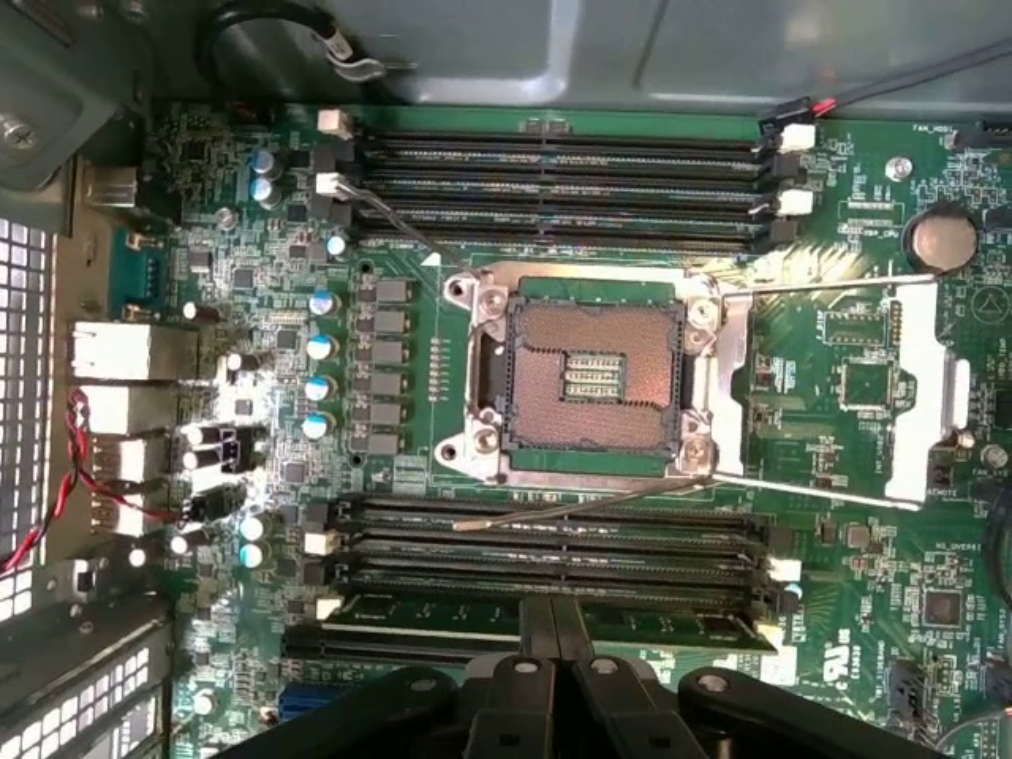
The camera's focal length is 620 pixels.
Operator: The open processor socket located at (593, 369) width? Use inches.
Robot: about 2.6 inches
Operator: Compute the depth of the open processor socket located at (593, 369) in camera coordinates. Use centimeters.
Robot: about 21.3 centimeters
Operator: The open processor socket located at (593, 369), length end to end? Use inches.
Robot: about 5.5 inches
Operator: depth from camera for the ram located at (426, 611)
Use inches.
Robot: about 7.9 inches
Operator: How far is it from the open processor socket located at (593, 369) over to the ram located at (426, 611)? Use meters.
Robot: about 0.097 meters
